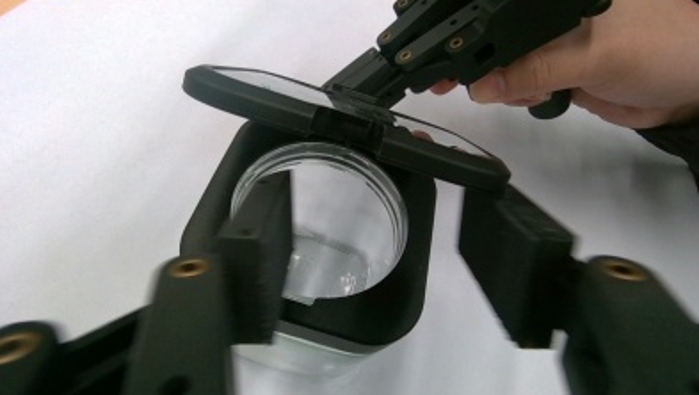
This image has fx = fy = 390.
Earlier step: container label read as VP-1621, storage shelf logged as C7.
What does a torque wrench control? How tightly a fastener is turned
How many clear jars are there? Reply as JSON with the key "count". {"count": 1}
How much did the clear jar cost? The photo can't show what the jar cost.
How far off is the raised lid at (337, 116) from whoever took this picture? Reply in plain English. About 11.8 cm.
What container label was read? VP-1621
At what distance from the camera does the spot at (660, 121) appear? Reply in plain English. The spot at (660, 121) sits about 20.4 cm away.
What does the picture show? A clear container with a black rim sits on a white surface, its black-framed lid tilted up, with a hand holding a black mechanical device behind it and black gripper jaws in front.
